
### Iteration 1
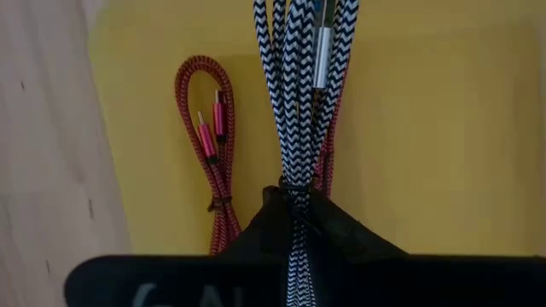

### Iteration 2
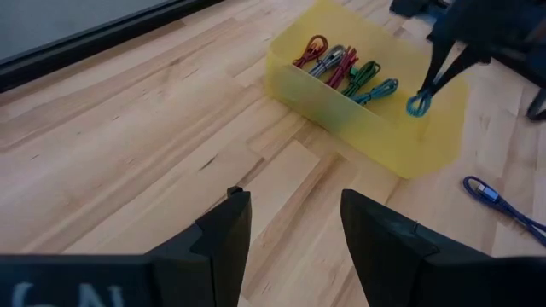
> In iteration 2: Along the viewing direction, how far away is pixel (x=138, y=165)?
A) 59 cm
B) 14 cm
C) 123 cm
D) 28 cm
D
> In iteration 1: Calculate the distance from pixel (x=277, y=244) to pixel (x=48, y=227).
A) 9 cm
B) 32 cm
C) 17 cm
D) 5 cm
C
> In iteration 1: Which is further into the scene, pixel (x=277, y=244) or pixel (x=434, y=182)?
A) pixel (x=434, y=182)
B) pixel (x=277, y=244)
A
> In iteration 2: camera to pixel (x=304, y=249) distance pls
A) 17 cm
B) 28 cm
B
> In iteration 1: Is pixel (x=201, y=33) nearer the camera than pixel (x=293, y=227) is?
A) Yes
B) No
B
